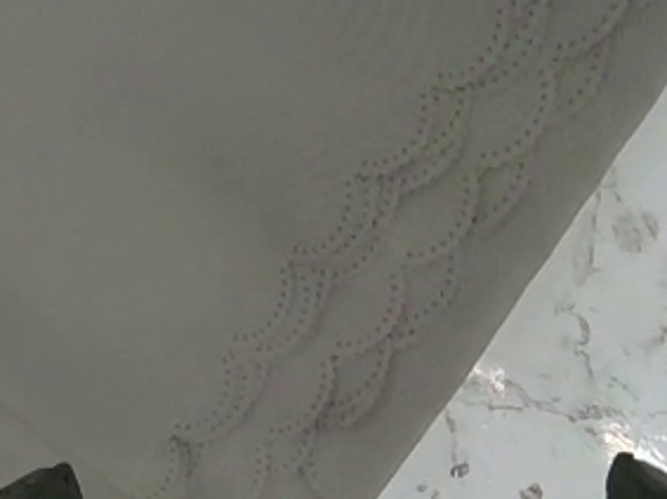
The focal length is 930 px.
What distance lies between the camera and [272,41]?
28.4 cm

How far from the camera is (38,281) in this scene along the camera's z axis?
30.9cm

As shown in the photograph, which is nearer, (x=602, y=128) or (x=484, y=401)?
(x=602, y=128)

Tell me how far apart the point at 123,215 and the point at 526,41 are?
0.13 meters

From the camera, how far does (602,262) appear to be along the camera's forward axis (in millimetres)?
283

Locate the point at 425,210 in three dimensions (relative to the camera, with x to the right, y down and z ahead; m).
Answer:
(0.028, -0.011, 0.281)

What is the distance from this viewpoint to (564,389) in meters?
0.29

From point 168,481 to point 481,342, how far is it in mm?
114

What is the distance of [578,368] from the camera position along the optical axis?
290mm

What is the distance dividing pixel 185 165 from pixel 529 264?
11.0 cm

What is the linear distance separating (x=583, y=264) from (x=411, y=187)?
0.191 feet

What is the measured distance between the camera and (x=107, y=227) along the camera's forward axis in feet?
0.99

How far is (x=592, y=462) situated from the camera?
29.3cm

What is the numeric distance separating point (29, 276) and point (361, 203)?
0.12m

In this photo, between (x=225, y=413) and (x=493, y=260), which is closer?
(x=493, y=260)

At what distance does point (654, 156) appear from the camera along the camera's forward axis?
27.6 cm

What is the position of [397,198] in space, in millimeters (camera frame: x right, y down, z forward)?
(19, -15, 282)

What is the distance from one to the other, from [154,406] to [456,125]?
0.13 metres

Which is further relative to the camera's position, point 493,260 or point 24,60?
point 24,60

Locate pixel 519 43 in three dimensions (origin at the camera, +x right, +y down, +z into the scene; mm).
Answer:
(53, -58, 270)

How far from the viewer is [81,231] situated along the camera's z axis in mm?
304
